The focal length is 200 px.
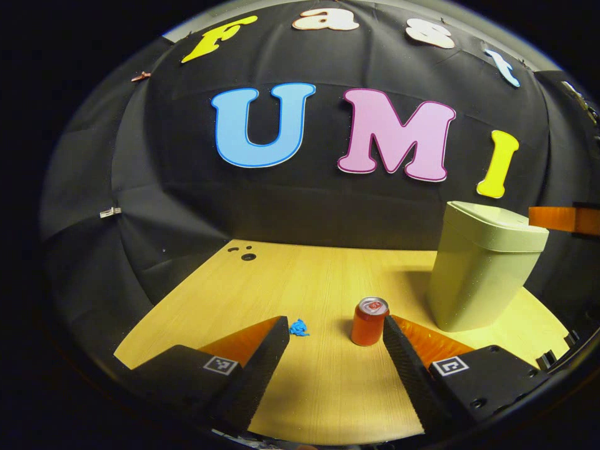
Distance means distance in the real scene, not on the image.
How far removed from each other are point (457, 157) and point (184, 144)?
958 millimetres

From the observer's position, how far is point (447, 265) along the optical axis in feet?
1.106

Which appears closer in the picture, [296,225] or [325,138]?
[325,138]

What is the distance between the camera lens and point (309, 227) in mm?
718

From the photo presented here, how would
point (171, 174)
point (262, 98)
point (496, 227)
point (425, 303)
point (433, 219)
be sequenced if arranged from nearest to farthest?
point (496, 227)
point (425, 303)
point (262, 98)
point (433, 219)
point (171, 174)

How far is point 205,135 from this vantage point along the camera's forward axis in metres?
0.590

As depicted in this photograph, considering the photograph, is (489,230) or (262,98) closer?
(489,230)

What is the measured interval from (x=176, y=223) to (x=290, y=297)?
23.12 inches

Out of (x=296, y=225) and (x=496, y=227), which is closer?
(x=496, y=227)

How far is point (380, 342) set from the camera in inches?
12.30

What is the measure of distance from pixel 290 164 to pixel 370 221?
34.8cm

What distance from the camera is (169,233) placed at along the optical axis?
2.333 ft

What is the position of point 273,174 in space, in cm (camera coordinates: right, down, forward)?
(-9.1, -18.8, 63.4)

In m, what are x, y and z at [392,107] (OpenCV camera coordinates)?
(0.255, -0.408, 0.454)

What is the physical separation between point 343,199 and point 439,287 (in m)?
0.420

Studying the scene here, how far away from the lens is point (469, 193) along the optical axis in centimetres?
50.1

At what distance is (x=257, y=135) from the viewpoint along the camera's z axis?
574 mm

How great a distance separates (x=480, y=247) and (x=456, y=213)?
111 mm

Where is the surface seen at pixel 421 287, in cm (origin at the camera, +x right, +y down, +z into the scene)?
(35.1, 20.9, 48.2)

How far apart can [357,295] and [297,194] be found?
0.403 meters

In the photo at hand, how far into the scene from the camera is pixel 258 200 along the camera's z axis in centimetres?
69.3

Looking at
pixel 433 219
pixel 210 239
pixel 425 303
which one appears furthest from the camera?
pixel 210 239

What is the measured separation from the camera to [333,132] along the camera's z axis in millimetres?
540
